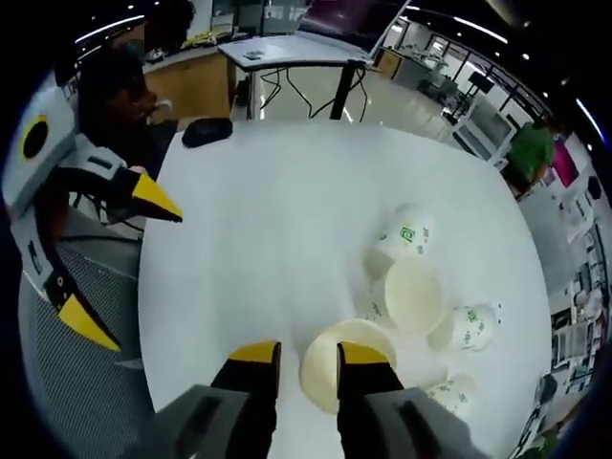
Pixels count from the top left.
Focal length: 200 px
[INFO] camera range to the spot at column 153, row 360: 15.6 centimetres
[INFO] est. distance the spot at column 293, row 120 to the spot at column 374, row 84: 362.9 centimetres
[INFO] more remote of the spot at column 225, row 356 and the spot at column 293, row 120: the spot at column 293, row 120
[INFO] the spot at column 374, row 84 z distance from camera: 258.1 centimetres
